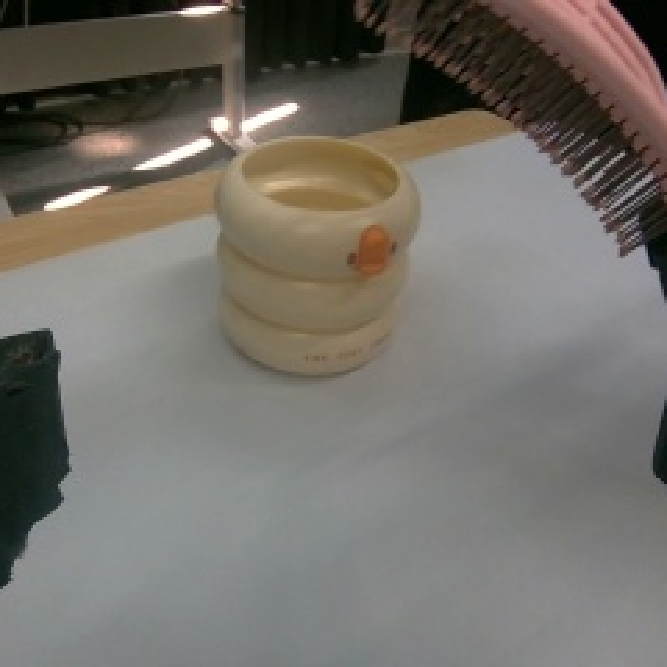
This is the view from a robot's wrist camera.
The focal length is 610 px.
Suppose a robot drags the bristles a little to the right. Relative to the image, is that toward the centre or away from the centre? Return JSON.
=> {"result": "away from the centre"}
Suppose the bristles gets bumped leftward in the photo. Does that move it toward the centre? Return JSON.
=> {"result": "yes"}
